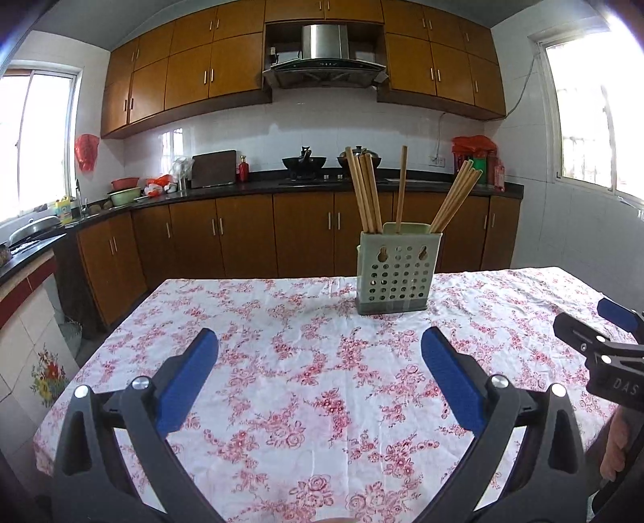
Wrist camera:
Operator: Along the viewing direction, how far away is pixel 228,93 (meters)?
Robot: 1.40 m.
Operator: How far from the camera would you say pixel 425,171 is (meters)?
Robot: 2.00 m.
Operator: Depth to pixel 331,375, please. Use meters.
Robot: 0.29 m.
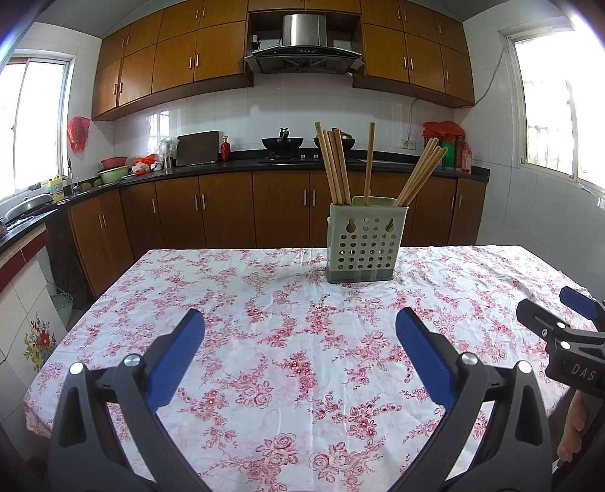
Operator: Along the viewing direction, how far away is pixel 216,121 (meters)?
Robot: 1.82 m.
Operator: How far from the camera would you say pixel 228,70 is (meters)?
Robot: 1.33 m.
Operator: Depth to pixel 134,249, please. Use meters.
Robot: 1.66 m.
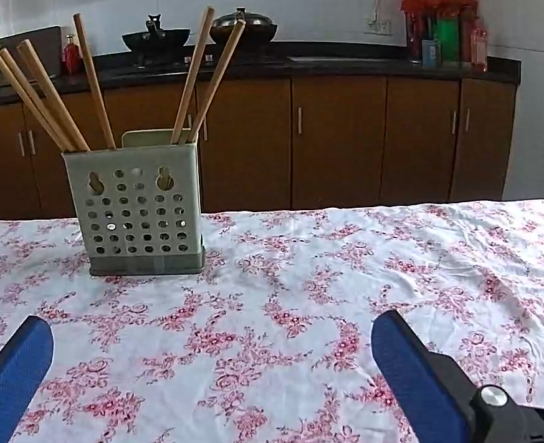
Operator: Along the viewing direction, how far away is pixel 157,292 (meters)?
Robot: 0.38 m.
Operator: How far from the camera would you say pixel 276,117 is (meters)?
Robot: 1.54 m.
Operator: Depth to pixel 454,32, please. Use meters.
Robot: 1.75 m.
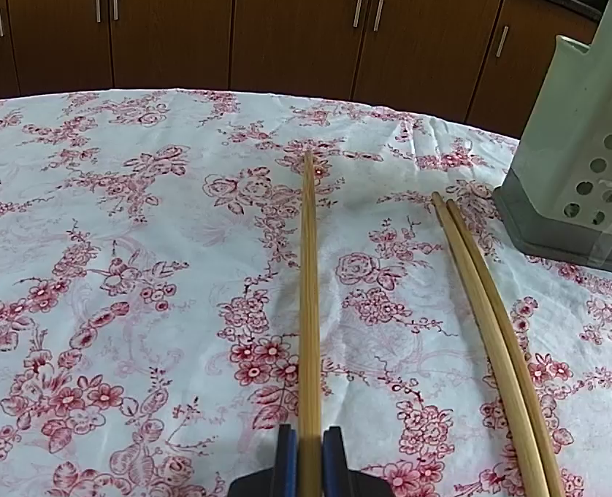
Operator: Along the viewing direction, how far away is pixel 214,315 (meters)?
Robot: 0.16 m.
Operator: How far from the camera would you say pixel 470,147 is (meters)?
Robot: 0.30 m.
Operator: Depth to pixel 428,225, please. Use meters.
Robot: 0.22 m.
